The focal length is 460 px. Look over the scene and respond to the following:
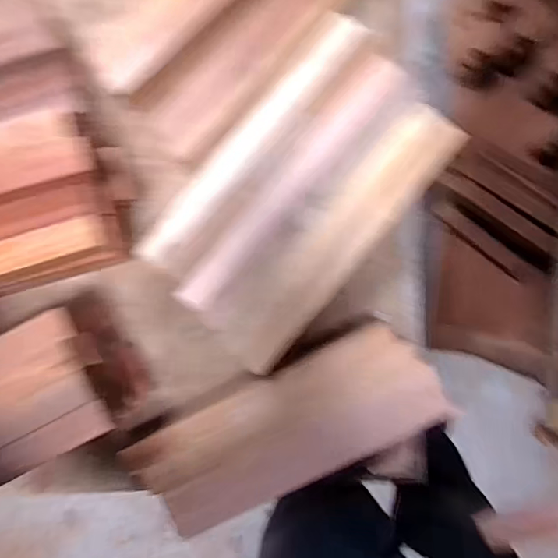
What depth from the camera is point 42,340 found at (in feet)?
1.353

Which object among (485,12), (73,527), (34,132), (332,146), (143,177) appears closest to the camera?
(34,132)

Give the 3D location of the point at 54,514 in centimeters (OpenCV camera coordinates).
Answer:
(-63.3, 66.6, 130.7)

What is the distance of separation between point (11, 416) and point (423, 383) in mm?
407

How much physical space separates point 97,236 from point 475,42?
1.010 meters

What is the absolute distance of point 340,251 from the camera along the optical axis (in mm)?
483

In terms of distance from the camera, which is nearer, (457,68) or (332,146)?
(332,146)

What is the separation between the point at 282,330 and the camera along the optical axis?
477 millimetres

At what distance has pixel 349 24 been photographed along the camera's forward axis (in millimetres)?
488

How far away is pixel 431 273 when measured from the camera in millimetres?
1130

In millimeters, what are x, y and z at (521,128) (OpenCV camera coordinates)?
(544, -338, 1036)

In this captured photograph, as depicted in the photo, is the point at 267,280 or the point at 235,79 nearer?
the point at 267,280

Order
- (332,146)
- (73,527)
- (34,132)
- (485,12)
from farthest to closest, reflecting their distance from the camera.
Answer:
(73,527) > (485,12) > (332,146) > (34,132)

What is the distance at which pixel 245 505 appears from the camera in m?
0.514

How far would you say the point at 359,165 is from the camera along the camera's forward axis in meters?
0.473

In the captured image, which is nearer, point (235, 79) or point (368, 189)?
point (368, 189)

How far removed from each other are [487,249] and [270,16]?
70.6 centimetres

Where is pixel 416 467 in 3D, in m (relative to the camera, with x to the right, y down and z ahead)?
(0.168, 0.231, 0.565)

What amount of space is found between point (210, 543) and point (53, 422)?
3.399 ft

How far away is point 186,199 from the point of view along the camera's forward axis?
485 millimetres

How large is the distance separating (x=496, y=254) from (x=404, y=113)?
64.7 cm

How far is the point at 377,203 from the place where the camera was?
0.479 meters

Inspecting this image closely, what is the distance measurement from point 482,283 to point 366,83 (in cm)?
71.2
